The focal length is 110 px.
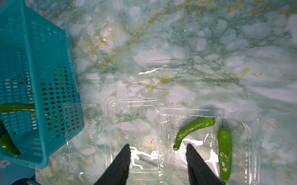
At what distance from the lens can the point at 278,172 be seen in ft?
0.532

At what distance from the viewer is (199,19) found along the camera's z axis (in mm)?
192

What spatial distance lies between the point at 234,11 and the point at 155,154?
0.984 feet

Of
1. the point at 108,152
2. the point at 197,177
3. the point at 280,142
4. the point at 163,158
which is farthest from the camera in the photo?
the point at 108,152

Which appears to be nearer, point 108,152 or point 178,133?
point 178,133

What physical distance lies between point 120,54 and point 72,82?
6.88 inches

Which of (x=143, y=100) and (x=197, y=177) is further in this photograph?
(x=143, y=100)

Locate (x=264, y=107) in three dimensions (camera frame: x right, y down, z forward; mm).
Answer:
(189, 23, 164)

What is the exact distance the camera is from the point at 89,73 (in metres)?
0.309

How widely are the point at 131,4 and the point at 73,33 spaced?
0.659 feet

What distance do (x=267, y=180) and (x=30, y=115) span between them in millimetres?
647

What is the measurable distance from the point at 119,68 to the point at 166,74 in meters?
0.119

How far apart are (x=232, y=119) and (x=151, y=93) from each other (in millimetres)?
158

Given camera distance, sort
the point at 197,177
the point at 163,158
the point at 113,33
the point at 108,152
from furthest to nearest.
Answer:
1. the point at 108,152
2. the point at 113,33
3. the point at 163,158
4. the point at 197,177

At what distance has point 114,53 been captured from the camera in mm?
271

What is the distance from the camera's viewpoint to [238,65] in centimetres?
17.3

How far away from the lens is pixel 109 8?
0.269 meters

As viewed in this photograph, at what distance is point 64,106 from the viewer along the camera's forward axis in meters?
0.290

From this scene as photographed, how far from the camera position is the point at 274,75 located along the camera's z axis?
0.511 ft

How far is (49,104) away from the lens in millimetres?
257

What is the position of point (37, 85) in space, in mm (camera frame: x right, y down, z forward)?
(-232, -14, 238)

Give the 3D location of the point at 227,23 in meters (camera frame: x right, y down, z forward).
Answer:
(0.139, -0.113, 0.175)

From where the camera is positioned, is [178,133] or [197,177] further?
[178,133]
